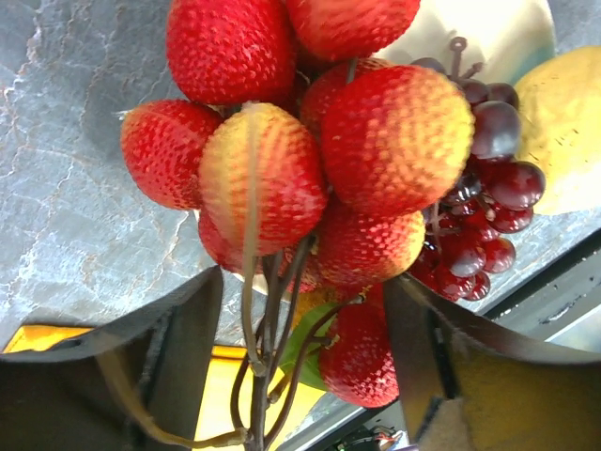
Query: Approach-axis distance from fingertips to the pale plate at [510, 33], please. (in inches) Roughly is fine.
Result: approx. 4 inches
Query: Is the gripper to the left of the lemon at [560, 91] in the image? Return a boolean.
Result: true
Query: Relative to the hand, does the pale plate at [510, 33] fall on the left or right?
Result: right
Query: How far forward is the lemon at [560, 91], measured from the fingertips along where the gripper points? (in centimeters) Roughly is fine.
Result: approx. 6 centimeters
